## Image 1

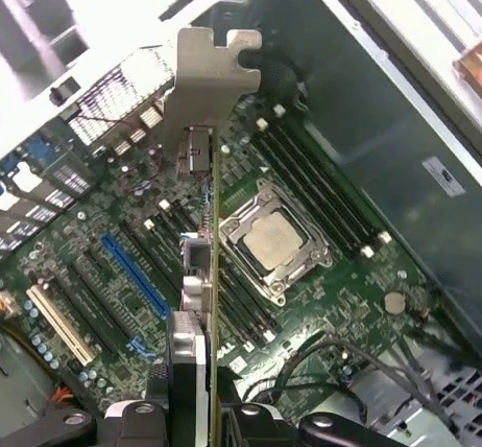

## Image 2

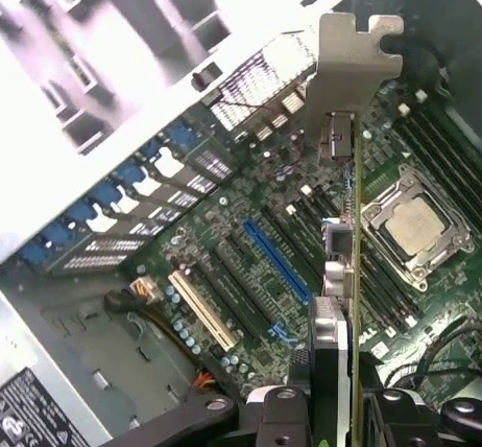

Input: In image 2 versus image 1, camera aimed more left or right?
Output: left
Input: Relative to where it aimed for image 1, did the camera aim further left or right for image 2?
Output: left
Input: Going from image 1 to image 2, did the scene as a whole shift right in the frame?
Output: yes
